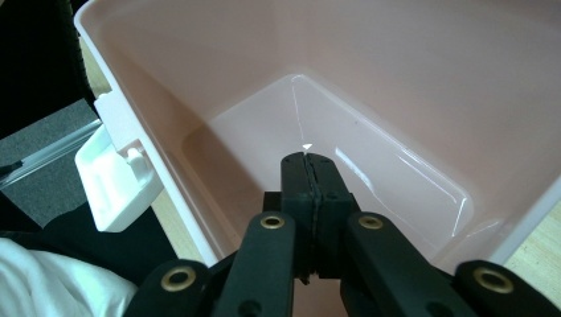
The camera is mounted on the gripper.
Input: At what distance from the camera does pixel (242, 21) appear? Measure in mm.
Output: 225mm
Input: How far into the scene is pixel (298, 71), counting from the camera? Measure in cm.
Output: 29cm
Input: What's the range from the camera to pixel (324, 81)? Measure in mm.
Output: 273mm
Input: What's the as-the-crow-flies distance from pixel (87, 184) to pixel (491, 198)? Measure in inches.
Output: 9in
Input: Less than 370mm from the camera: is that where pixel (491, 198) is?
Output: yes
